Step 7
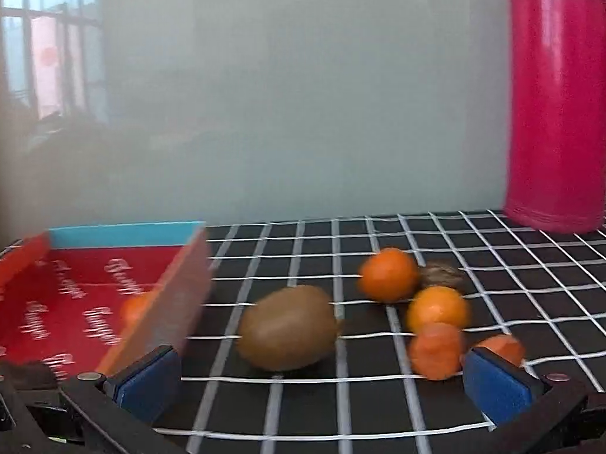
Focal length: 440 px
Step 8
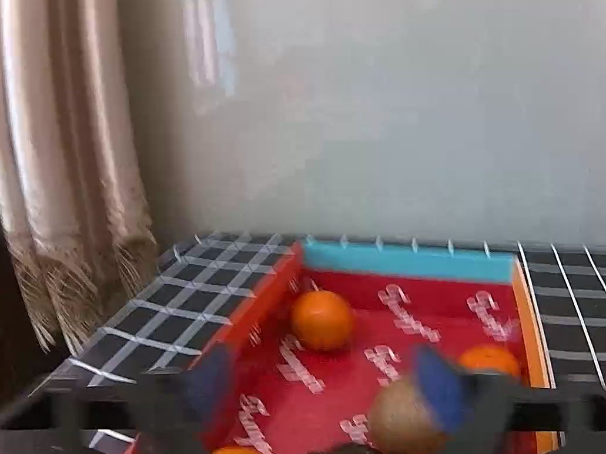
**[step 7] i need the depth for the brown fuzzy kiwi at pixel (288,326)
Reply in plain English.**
The distance from the camera to the brown fuzzy kiwi at pixel (288,326) comes out to 25.3 cm.

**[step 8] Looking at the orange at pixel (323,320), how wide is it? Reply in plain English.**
The physical width of the orange at pixel (323,320) comes out to 4.8 cm.

